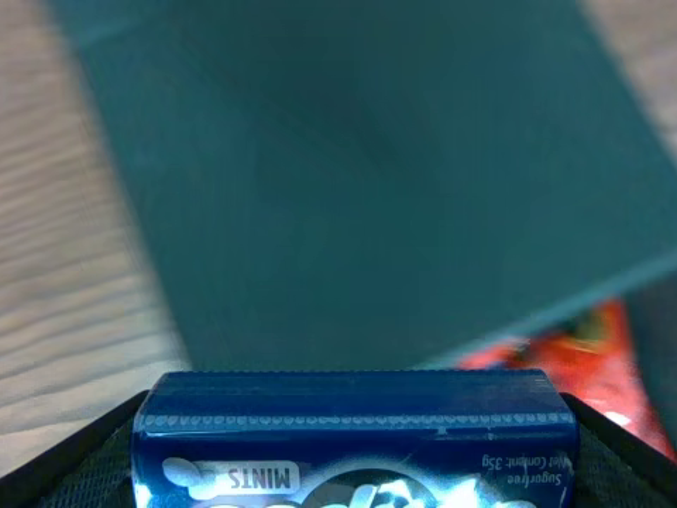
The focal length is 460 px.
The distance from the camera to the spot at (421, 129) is 6.8in.
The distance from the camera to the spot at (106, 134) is 7.4in.
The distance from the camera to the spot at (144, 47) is 7.6in.
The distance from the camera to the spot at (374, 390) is 3.1in.
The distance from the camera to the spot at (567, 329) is 8.5in.
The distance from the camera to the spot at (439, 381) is 3.2in.
